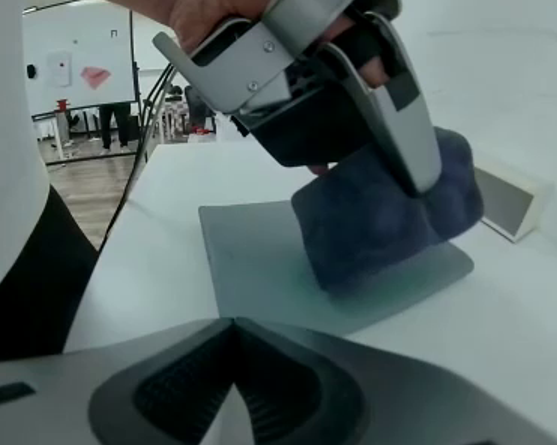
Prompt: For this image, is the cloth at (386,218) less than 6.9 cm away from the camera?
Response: No.

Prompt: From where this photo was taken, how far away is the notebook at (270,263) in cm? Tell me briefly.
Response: About 16.5 cm.

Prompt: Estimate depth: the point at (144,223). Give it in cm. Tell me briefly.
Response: Approximately 20.0 cm.

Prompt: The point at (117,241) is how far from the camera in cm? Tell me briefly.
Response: Roughly 17.0 cm from the viewpoint.

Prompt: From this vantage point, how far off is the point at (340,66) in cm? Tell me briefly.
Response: About 11.9 cm.

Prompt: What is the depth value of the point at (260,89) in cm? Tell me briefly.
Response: It's roughly 11.7 cm from the lens.

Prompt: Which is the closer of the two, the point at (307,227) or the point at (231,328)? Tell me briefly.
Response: The point at (231,328), I think.

